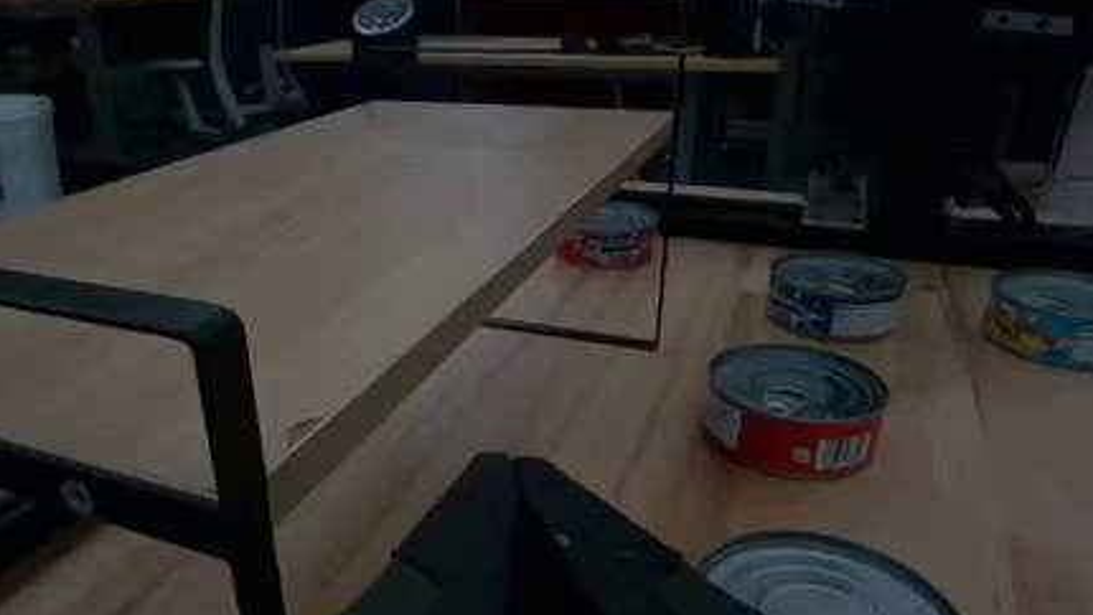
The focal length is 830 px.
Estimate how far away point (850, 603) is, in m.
0.267
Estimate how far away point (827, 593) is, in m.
0.272
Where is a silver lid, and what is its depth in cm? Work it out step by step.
Position in the image: (801, 385)
Edge pixels: (710, 383), (885, 383)
Size in pixels = 885 - 710 = 175 px
Real size: about 8.6 cm
Depth = focal length * real size / size in pixels = 830 * 8.6 / 175 = 40.8 cm
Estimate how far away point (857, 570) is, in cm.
28.0
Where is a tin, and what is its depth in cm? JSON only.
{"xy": [1066, 318], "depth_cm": 47.4}
